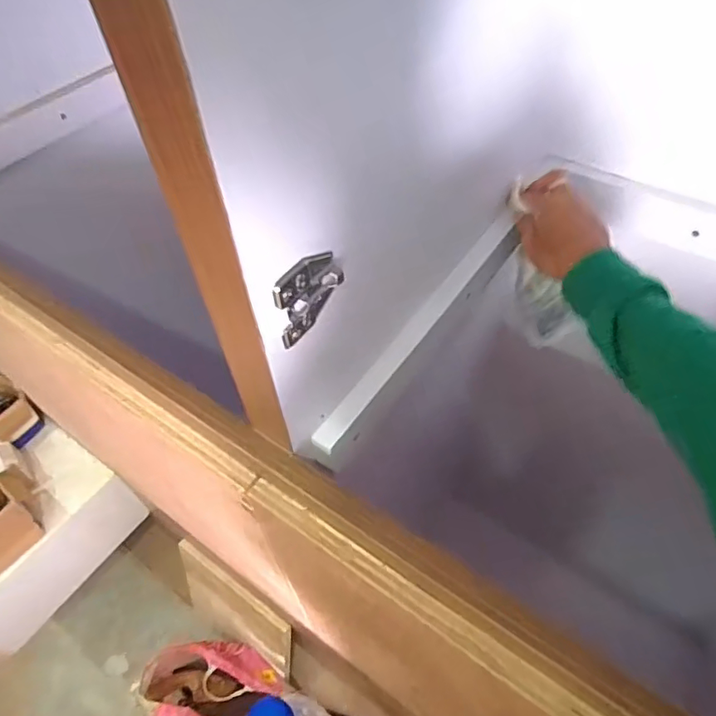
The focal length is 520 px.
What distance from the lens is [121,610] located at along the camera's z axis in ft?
4.514

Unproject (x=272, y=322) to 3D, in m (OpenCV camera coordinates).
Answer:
(-0.047, -0.020, 0.287)

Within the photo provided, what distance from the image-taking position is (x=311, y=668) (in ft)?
3.872

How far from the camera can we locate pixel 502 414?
118.2 cm

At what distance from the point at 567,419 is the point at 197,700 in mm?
1011

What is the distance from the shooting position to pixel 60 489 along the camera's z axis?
1072mm

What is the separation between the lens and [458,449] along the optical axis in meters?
1.226

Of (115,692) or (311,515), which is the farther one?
(115,692)

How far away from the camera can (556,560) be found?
47.90 inches

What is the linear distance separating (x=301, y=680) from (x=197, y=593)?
31.1cm

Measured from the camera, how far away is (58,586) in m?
1.050

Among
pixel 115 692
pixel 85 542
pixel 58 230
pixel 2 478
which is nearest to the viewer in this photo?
pixel 58 230

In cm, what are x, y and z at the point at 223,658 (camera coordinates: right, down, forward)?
(-28.9, 64.8, 111.3)

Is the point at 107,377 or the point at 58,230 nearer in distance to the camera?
the point at 107,377

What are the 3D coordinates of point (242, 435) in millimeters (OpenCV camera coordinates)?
(-89, 60, 399)

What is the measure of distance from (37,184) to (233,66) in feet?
2.445

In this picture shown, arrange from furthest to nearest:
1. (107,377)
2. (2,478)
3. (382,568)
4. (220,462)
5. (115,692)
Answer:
(115,692)
(2,478)
(107,377)
(220,462)
(382,568)

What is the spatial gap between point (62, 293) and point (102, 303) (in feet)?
0.236

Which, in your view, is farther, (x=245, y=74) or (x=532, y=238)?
(x=532, y=238)

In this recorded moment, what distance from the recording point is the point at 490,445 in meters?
1.210

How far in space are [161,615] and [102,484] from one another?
558mm

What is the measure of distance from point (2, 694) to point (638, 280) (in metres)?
1.664

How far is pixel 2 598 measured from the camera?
928 millimetres
